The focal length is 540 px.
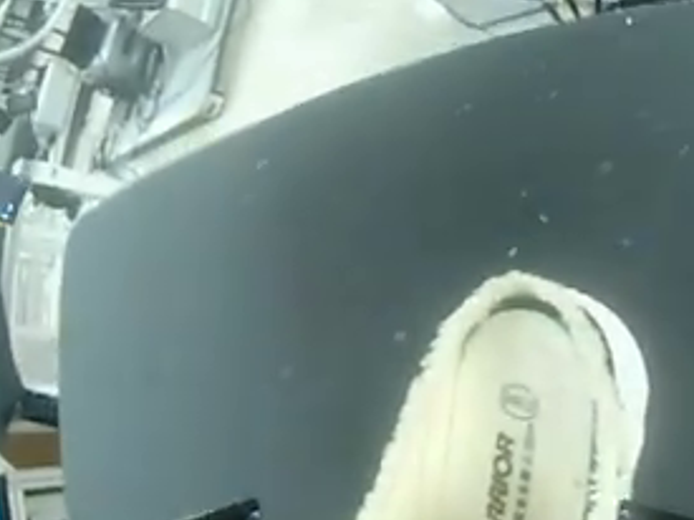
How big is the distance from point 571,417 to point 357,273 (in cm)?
14.5

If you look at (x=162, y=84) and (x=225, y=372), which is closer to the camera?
(x=225, y=372)

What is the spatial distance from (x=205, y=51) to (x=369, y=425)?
1831mm

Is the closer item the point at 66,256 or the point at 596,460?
the point at 596,460

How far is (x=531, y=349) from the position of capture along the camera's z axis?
159 mm

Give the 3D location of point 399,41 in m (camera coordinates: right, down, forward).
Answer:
(0.118, -0.563, 1.289)

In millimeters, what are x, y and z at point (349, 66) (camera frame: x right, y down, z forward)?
(-7, -526, 1390)

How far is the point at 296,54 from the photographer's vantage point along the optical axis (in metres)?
1.56

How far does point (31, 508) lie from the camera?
140.8 centimetres

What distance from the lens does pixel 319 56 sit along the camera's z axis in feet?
4.88

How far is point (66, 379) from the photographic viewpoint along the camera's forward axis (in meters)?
0.53

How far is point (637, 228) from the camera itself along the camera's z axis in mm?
183

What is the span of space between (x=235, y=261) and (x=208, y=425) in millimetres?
109

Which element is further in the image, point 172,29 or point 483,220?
point 172,29

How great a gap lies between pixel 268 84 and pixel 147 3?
0.56 m

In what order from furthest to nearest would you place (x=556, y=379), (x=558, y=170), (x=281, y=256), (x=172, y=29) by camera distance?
(x=172, y=29) > (x=281, y=256) > (x=558, y=170) > (x=556, y=379)

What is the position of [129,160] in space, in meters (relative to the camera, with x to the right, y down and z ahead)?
(-0.955, -0.448, 2.173)

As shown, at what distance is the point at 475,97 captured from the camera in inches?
9.51

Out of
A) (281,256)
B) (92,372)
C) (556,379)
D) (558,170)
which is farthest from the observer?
(92,372)

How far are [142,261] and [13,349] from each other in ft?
2.61

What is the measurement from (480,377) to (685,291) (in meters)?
0.09

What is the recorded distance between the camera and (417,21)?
49.82 inches

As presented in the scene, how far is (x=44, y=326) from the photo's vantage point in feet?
8.73
